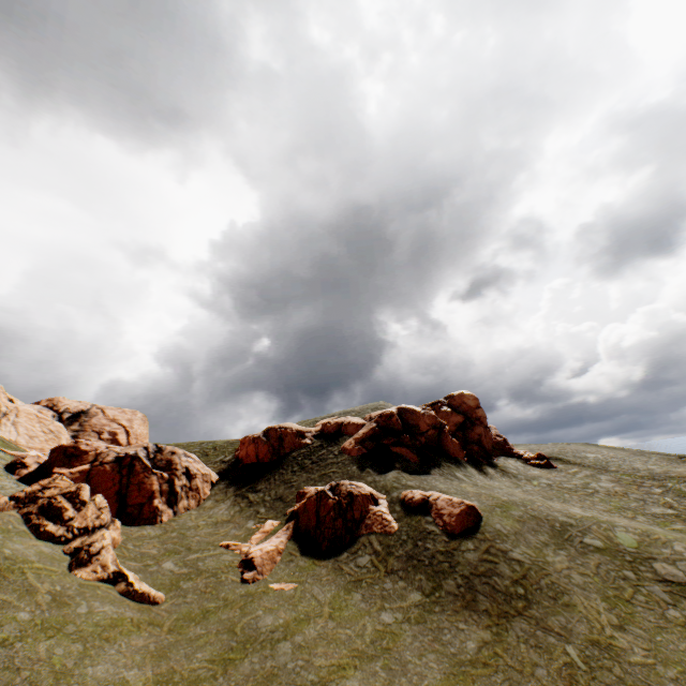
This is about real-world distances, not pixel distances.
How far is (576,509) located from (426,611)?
55.2 ft

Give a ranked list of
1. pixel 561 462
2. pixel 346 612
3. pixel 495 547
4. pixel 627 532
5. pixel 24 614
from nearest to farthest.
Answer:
pixel 24 614, pixel 346 612, pixel 495 547, pixel 627 532, pixel 561 462

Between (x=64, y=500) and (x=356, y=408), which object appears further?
(x=356, y=408)

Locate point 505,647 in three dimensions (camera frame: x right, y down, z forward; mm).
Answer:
(6587, 12370, 13914)

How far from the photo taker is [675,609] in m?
15.9

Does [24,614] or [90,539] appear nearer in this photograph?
[24,614]

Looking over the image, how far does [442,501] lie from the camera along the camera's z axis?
22.4 meters

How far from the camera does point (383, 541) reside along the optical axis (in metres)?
20.7

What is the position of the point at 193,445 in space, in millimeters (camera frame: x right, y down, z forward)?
(-20326, 13915, 46625)

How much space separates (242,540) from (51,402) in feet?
161

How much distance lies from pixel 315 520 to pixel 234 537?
5.84m

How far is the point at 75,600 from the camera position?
47.5ft

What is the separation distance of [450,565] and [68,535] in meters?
20.5

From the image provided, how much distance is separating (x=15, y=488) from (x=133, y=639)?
52.9ft

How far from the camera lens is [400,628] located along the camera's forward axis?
49.5 ft

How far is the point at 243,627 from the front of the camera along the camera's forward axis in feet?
49.6

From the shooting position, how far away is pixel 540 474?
116 feet

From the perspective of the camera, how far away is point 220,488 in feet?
102

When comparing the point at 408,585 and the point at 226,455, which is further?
the point at 226,455

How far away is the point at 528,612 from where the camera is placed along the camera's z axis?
607 inches

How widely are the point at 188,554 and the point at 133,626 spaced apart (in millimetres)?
6765

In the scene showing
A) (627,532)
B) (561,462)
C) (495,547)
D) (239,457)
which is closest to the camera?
(495,547)

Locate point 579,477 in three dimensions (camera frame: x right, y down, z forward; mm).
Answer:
(23794, 13543, 34531)
